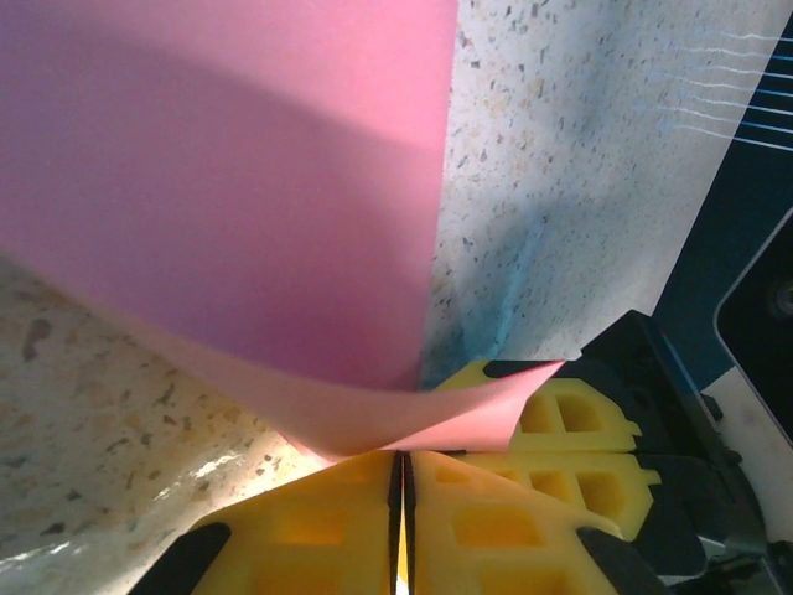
required lateral move for the pink sheet seen at (x=221, y=166):
left
Up/down to aim the fingers at the pink sheet seen at (x=221, y=166) (camera frame):
up
